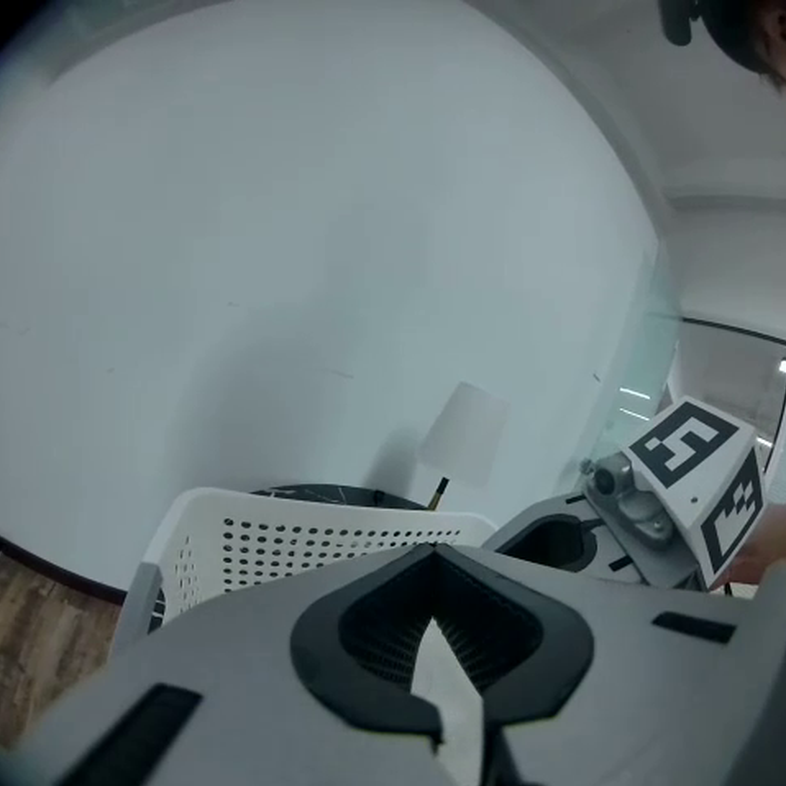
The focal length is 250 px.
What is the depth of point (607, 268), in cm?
82.8
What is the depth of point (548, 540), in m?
0.161
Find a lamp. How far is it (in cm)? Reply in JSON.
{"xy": [460, 445], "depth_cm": 43.7}
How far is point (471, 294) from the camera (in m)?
0.626
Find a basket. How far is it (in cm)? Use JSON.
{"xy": [220, 540], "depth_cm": 17.1}
